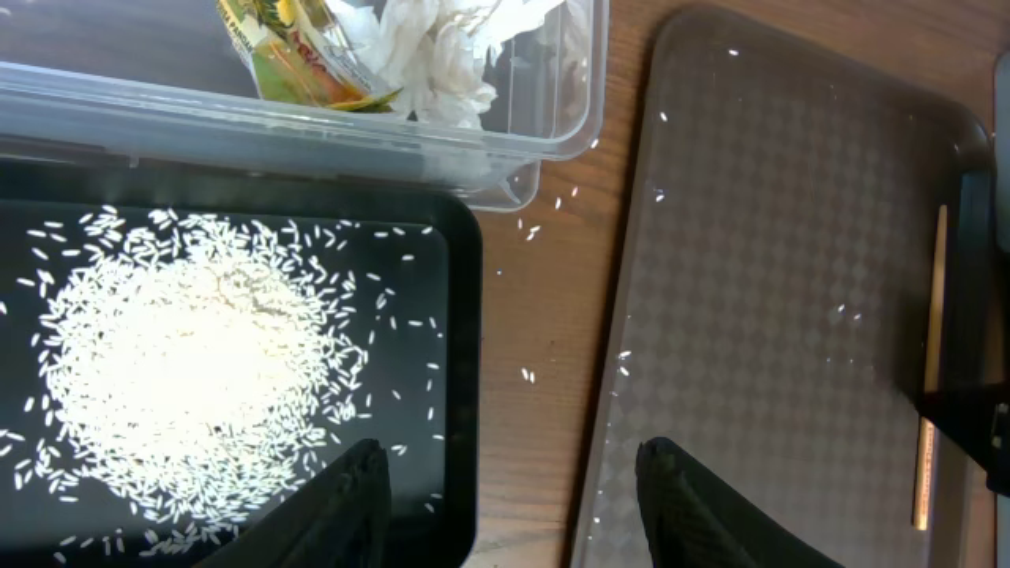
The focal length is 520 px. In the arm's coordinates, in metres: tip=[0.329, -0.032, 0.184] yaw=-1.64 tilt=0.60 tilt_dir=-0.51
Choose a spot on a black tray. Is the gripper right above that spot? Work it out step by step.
Black tray: pixel (48, 191)
Spot straight below the gripper: (406, 373)
Error right in the picture ≈ -0.165 m
Error up in the picture ≈ 0.084 m
Picture right, in the arm's axes = (cos(yaw), sin(yaw)) = (cos(-1.64), sin(-1.64)) = (-0.069, -0.998)
Picture up, in the arm's axes = (-sin(yaw), cos(yaw)) = (0.998, -0.069)
Move = error right * picture right + error up * picture up = -0.165 * (-0.069, -0.998) + 0.084 * (0.998, -0.069) = (0.095, 0.159) m
Goal = tip + move = (0.329, -0.032) + (0.095, 0.159) = (0.424, 0.127) m
Distance to move = sqrt(0.095^2 + 0.159^2) = 0.185 m
Lined up (within 0.02 m)? 0.185 >= 0.02, so no
